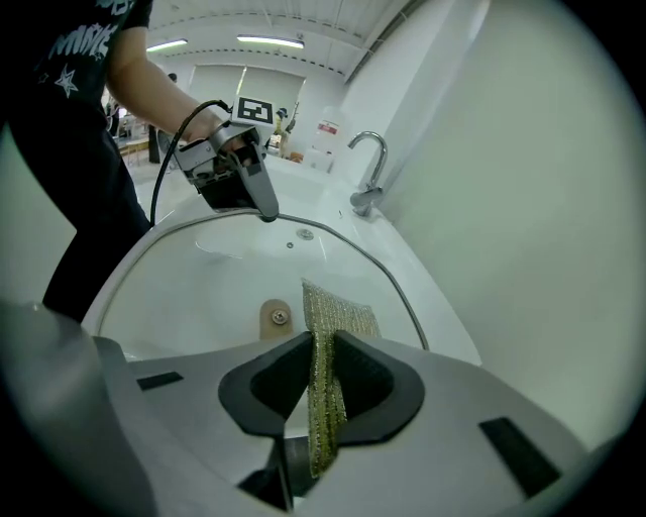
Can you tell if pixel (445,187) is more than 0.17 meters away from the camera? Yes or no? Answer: Yes
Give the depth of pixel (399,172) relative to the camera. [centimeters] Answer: Around 63.7 centimeters.
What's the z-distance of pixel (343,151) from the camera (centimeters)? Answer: 114.8 centimeters from the camera.
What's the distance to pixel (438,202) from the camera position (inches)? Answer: Somewhere near 16.6 inches.
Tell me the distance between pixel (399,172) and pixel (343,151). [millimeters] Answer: I'd say 734 millimeters.
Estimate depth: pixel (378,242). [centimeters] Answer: The camera is 39.8 centimeters from pixel (378,242).
